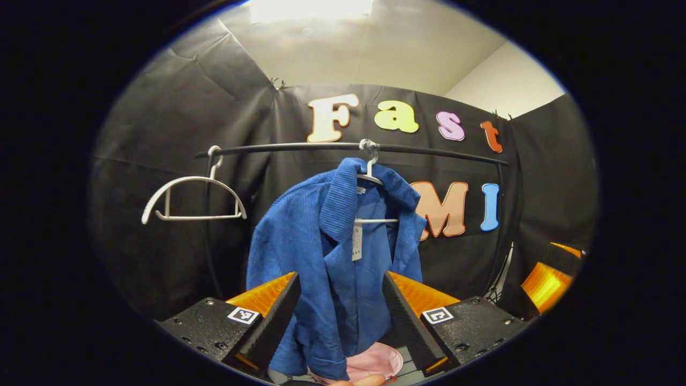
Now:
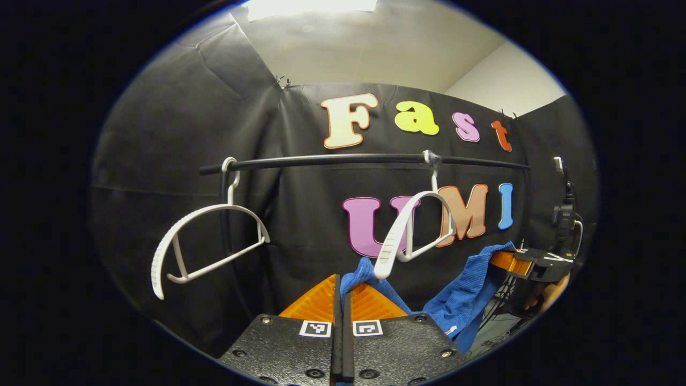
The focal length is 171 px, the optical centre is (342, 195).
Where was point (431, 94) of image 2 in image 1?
[417, 94]
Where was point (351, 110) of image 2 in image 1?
[334, 109]
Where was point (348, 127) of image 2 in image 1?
[330, 124]
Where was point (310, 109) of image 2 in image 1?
[299, 108]
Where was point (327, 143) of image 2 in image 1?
[309, 139]
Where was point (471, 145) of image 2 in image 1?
[454, 144]
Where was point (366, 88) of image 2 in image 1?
[352, 89]
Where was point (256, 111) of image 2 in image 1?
[249, 110]
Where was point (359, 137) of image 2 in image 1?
[338, 134]
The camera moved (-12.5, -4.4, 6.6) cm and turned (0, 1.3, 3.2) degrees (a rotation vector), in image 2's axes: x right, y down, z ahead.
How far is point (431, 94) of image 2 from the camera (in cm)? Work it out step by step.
Match in image 1: (417, 94)
Lens distortion: too large to triangulate
Depth ~ 74.2 cm
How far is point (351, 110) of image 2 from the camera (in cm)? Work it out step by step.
Match in image 1: (334, 109)
Lens distortion: too large to triangulate
Depth ~ 71.4 cm
